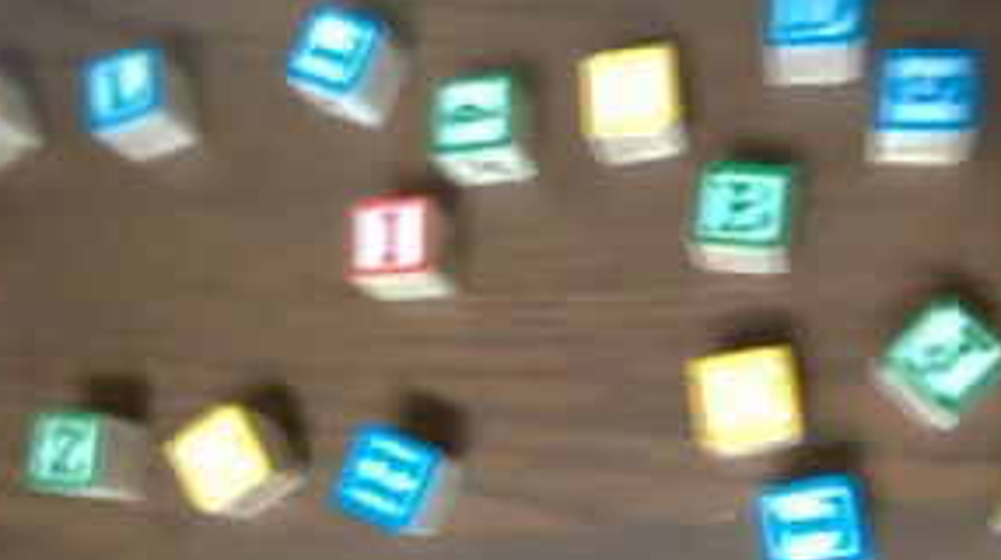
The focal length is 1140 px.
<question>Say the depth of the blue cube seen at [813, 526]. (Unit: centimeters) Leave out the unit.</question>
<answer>37.1</answer>
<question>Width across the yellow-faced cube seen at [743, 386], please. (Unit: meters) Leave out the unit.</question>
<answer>0.035</answer>
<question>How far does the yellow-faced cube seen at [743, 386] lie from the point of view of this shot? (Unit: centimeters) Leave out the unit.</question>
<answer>38.2</answer>
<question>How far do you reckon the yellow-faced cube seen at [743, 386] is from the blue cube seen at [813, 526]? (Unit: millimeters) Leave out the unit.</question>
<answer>52</answer>
